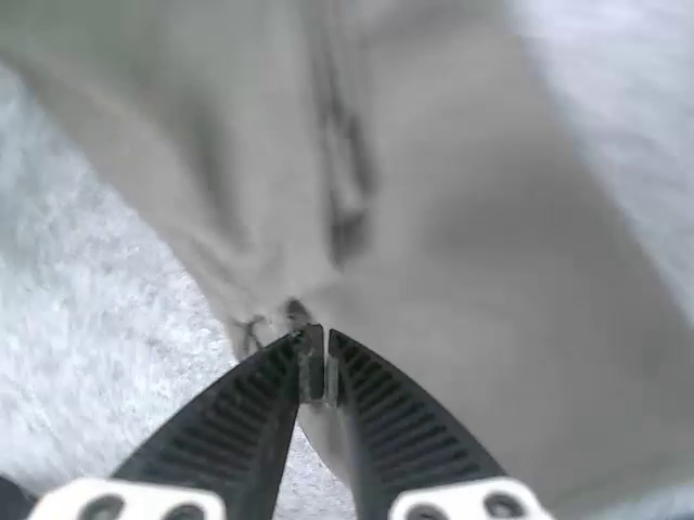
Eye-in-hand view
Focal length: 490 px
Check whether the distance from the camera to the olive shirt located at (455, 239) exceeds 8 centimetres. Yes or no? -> Yes
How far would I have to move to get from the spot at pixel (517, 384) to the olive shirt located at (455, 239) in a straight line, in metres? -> 0.071 metres
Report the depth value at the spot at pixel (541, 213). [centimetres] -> 17.4 centimetres
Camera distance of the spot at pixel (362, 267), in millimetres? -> 176 millimetres
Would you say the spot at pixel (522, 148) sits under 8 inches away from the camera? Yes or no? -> Yes
